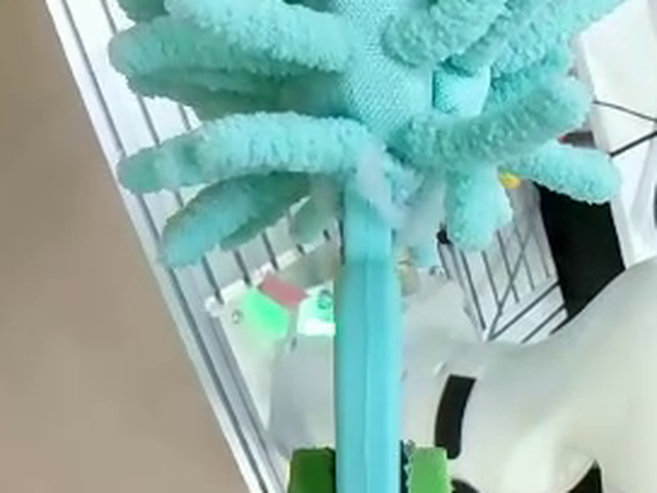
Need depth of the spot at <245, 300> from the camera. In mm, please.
548
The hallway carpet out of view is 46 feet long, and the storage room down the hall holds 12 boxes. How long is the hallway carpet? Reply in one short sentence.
The hallway carpet is 46 feet long.
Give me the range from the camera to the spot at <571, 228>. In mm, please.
751
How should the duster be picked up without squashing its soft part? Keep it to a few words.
Grip it by the handle
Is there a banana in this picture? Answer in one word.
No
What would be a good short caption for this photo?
Gripper holding a fluffy teal duster
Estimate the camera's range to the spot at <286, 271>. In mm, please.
562
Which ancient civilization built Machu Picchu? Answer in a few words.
The Inca
